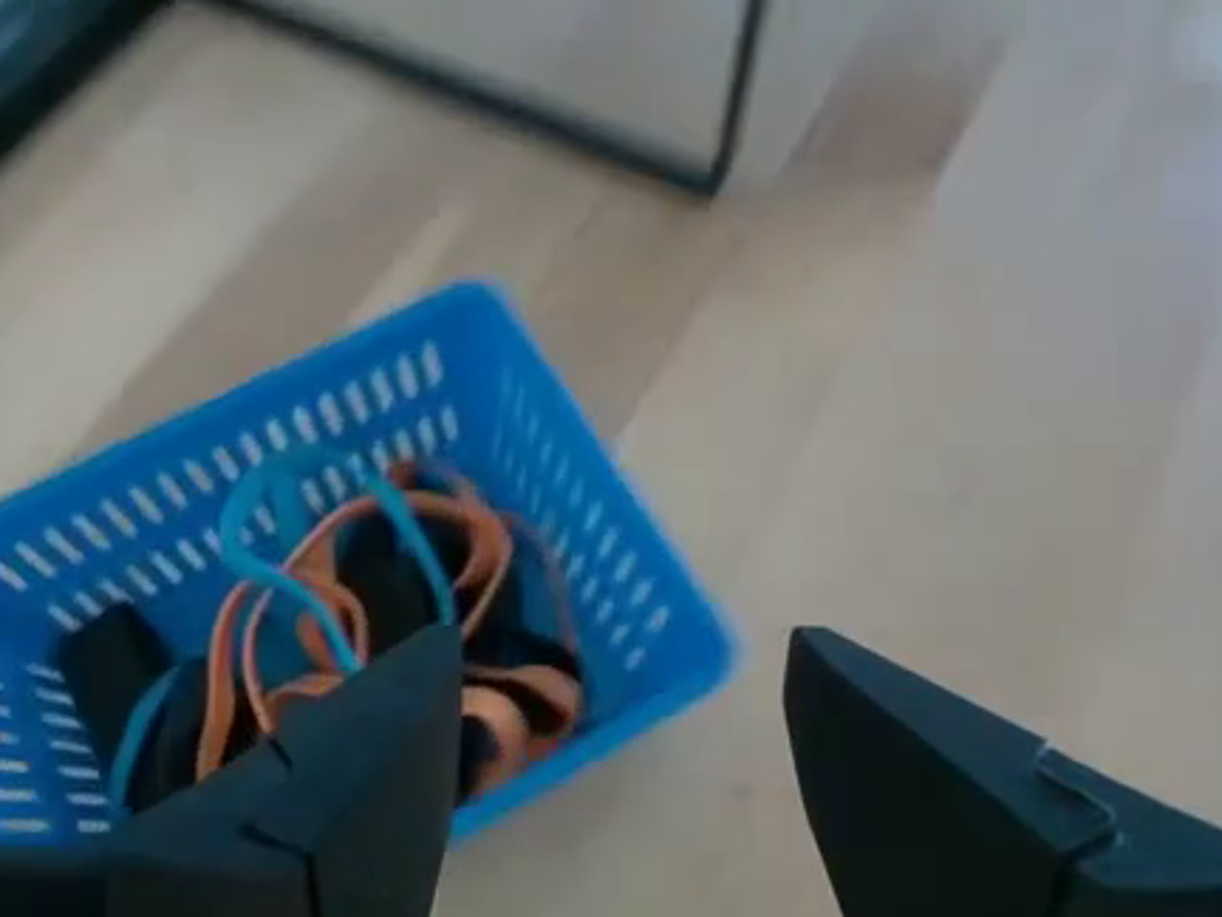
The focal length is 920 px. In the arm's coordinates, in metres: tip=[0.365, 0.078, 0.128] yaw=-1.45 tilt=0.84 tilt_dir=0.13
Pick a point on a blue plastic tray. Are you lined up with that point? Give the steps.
Blue plastic tray: at (431, 386)
Where the gripper would land, going straight down: (588, 837)
Gap right in the image ≈ -0.038 m
Gap up in the image ≈ 0.106 m
Image right, in the arm's axes = (cos(yaw), sin(yaw)) = (cos(-1.45), sin(-1.45)) = (0.121, -0.993)
Image up, in the arm's axes = (-sin(yaw), cos(yaw)) = (0.993, 0.121)
Move = gap right * image right + gap up * image up = -0.038 * (0.121, -0.993) + 0.106 * (0.993, 0.121) = (0.101, 0.051) m
Goal = tip + move = (0.365, 0.078) + (0.101, 0.051) = (0.466, 0.129) m
Length of the move = sqrt(0.101^2 + 0.051^2) = 0.113 m
Lined up (within 0.02 m)? 0.113 >= 0.02, so no
